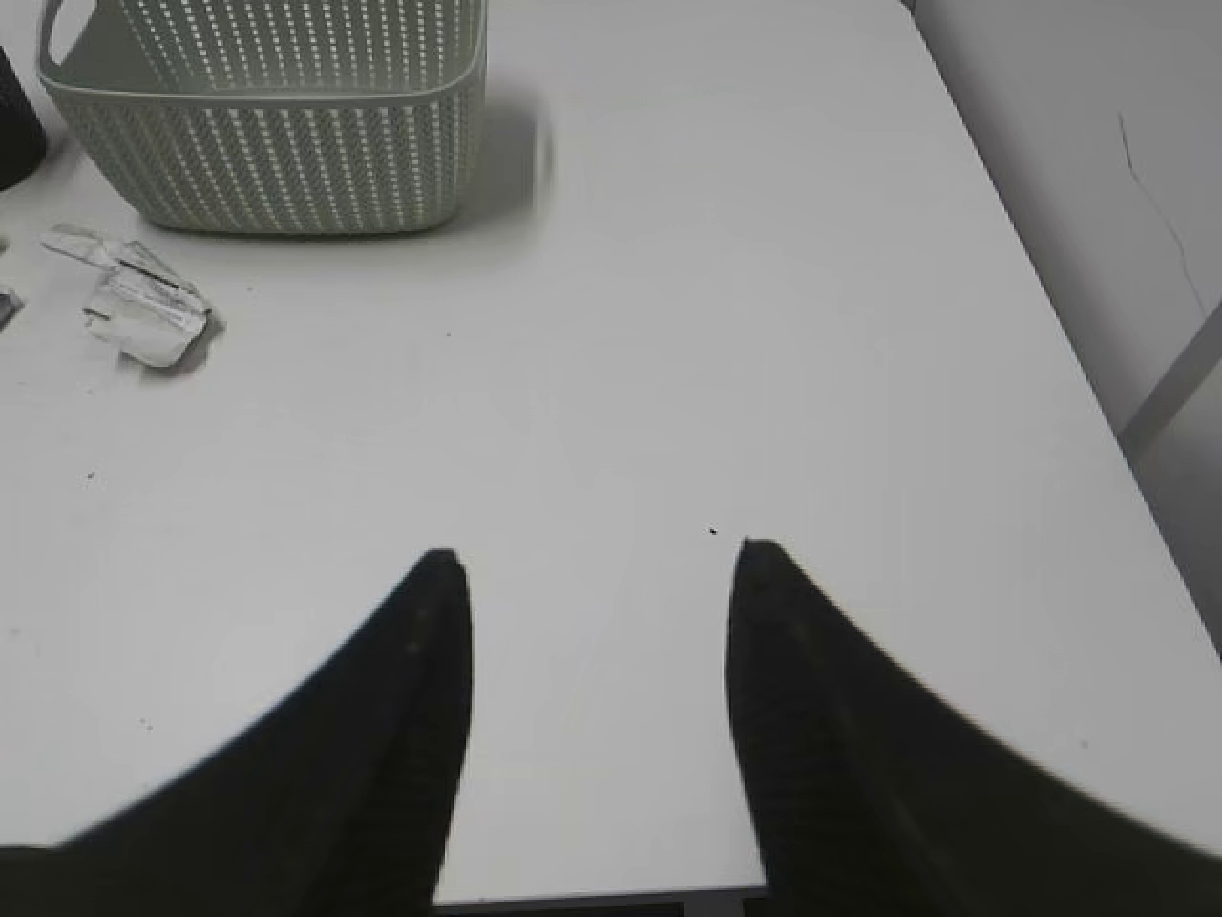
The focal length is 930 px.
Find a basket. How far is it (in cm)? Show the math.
Position in the image: (235, 115)
Endpoints: (65, 117), (480, 117)
Span in the image = 480 − 65 = 415 px
Real span ≈ 18.8 cm
Distance from the camera = focal length × real span / span in the image = 930 × 18.8 / 415 = 42.1 cm
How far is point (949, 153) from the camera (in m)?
0.56
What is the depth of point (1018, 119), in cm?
57.7
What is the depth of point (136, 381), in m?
0.43
